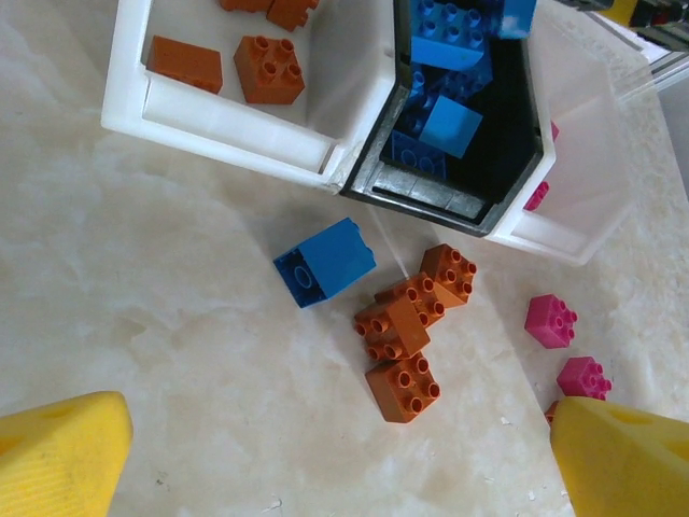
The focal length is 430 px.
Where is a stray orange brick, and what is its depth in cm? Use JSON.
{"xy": [269, 70], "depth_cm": 24.2}
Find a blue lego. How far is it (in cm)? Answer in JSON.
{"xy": [319, 268], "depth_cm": 21.5}
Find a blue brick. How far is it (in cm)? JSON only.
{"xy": [448, 42], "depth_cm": 25.9}
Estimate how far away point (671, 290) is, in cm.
51.1
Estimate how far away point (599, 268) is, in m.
0.430
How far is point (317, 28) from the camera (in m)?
0.286
